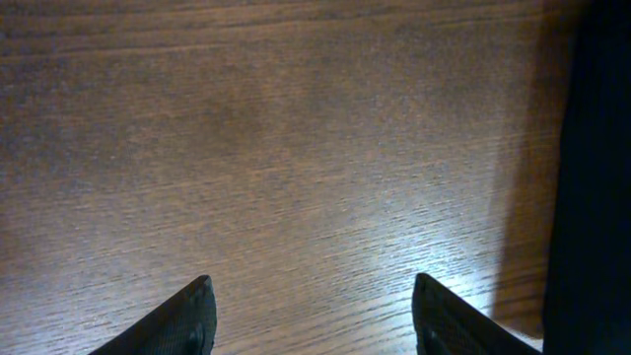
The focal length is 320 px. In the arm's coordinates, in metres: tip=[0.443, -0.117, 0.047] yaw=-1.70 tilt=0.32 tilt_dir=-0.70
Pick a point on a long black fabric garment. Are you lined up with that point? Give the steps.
Long black fabric garment: pixel (588, 287)
Where the gripper would land: (293, 228)
Gap right in the image: about 0.150 m
Gap up in the image: about -0.034 m
Image right, in the arm's axes = (cos(yaw), sin(yaw)) = (cos(-1.70), sin(-1.70)) = (-0.129, -0.992)
Image up, in the arm's axes = (-sin(yaw), cos(yaw)) = (0.992, -0.129)
Move = gap right * image right + gap up * image up = 0.150 * (-0.129, -0.992) + (-0.034) * (0.992, -0.129) = (-0.053, -0.144) m
New position = tip + move = (0.443, -0.117) + (-0.053, -0.144) = (0.390, -0.261) m
Distance to move = sqrt((-0.053)^2 + (-0.144)^2) = 0.153 m
Lined up (within 0.02 m)? 0.153 >= 0.02, so no
